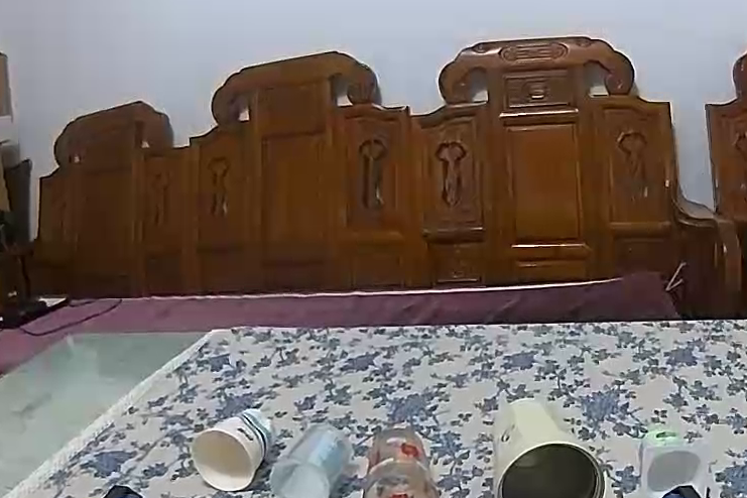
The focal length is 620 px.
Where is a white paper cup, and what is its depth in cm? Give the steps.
Pixel: (229, 454)
Edges: (221, 421), (251, 483)
Span in the image = √((251 − 221)² + (483 − 421)²) = 69 px
Physical span ≈ 7.0 cm
Depth = focal length × physical span ÷ span in the image = 620 × 7.0 ÷ 69 = 62.9 cm
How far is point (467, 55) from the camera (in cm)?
156.4
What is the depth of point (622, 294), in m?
1.413
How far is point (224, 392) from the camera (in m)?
0.843
